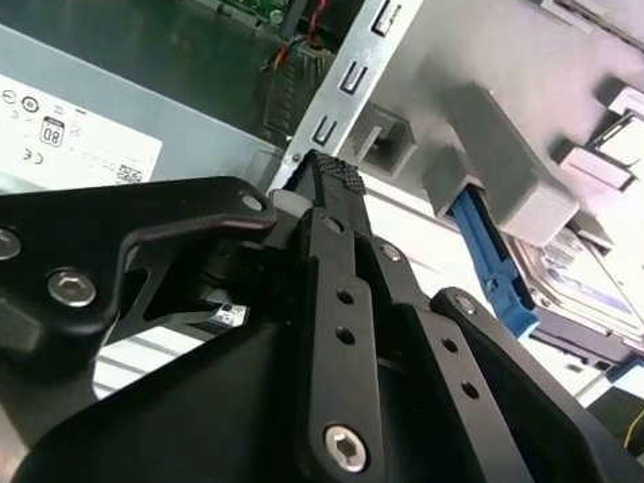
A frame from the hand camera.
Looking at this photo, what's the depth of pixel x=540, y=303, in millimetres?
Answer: 266
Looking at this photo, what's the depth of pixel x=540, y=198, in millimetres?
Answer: 240
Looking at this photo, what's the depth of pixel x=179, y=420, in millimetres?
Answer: 66
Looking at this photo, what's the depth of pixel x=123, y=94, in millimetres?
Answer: 198
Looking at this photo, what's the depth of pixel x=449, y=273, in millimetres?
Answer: 452
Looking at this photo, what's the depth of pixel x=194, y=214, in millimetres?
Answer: 98
